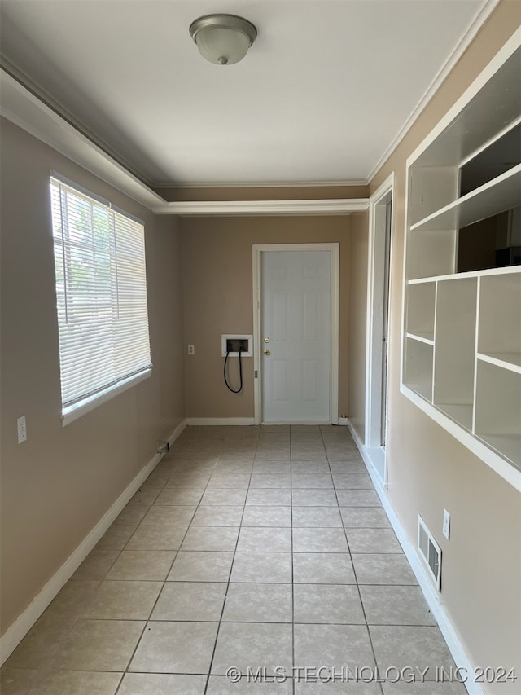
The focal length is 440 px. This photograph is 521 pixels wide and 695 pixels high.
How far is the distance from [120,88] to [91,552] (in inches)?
98.8

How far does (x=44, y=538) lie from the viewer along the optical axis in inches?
82.2

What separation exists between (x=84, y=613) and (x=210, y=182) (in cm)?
336

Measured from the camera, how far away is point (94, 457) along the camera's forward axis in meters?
2.66

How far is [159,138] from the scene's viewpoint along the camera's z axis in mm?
2801

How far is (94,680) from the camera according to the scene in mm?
1693

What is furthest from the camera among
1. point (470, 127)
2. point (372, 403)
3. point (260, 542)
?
point (372, 403)

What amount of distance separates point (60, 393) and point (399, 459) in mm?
2035

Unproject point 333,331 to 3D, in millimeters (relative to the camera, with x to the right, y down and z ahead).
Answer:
(817, -183, 4883)

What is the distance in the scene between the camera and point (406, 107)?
7.69 feet

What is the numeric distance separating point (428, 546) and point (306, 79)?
2305mm

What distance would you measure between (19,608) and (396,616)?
66.1 inches

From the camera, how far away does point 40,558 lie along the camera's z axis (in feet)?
6.74

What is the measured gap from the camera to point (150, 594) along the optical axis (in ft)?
7.18

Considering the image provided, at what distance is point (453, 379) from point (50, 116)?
212 cm

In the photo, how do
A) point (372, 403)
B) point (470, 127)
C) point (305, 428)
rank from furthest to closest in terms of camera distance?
point (305, 428) > point (372, 403) > point (470, 127)

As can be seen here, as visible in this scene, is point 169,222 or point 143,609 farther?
point 169,222

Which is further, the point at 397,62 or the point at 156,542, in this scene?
the point at 156,542

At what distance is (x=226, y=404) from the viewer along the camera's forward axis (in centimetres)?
500

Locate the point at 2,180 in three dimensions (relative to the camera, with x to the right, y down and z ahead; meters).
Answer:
(-1.07, -0.69, 1.80)

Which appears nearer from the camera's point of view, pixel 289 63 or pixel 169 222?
pixel 289 63

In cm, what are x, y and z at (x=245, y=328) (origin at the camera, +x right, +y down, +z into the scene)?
(-17, -21, 489)

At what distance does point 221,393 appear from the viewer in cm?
498
